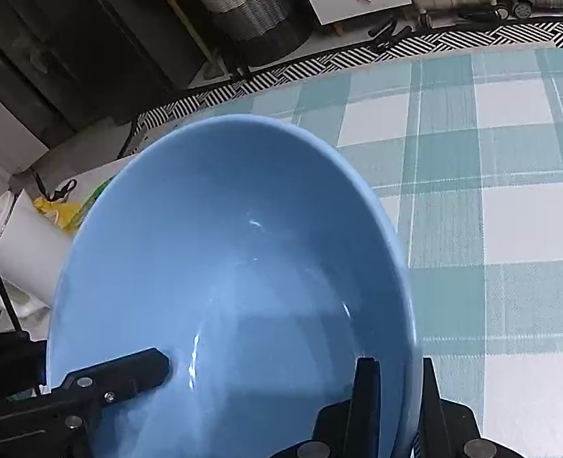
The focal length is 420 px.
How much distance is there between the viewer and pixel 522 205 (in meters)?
0.298

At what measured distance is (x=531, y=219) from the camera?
0.288 meters

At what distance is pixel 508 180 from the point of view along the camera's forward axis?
31.7 cm

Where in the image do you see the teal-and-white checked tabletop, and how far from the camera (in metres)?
[540, 222], 0.282 metres

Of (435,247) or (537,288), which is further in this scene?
(435,247)

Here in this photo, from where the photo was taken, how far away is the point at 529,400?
0.220 metres

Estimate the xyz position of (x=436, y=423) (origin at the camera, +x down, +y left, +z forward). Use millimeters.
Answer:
(44, -33, 81)

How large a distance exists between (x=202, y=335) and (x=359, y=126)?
31.6 cm

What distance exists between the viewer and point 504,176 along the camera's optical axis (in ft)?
1.057

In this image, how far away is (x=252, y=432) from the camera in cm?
18.2

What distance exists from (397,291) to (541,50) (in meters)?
0.446

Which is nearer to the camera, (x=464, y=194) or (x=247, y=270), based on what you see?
(x=247, y=270)

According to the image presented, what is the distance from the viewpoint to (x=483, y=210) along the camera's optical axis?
0.314 m

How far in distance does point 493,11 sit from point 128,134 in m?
1.654

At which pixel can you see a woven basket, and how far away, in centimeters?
[251,0], 138.5 centimeters

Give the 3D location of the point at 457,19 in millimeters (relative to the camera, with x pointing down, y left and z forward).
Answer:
(-749, -556, 1212)

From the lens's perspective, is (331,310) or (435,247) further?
(435,247)

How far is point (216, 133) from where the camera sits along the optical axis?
164 mm

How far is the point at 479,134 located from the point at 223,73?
5.273 ft
